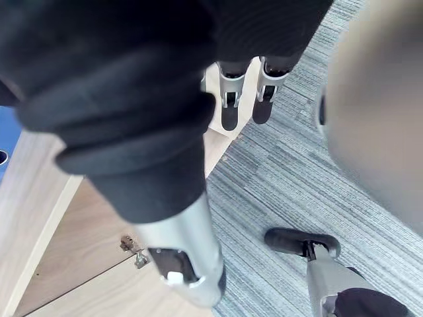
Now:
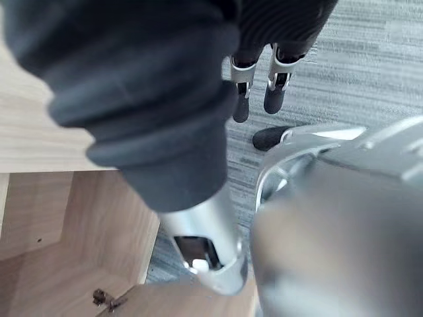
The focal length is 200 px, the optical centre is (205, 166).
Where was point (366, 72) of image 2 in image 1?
out of view
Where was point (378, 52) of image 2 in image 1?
out of view
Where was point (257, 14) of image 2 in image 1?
on the gripper
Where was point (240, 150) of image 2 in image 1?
[305, 143]
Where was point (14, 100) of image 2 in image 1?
hidden
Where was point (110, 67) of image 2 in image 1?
on the gripper
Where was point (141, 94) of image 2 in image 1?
on the gripper
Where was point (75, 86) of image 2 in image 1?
on the gripper
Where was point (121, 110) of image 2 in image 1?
on the gripper
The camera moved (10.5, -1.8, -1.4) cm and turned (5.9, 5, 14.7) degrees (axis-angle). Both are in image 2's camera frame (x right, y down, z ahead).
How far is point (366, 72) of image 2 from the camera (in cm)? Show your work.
Same point in image 1: out of view, so can't triangulate
Estimated depth ≈ 49.9 cm
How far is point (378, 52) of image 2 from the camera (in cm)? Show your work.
Same point in image 1: out of view, so can't triangulate
Estimated depth ≈ 49.2 cm
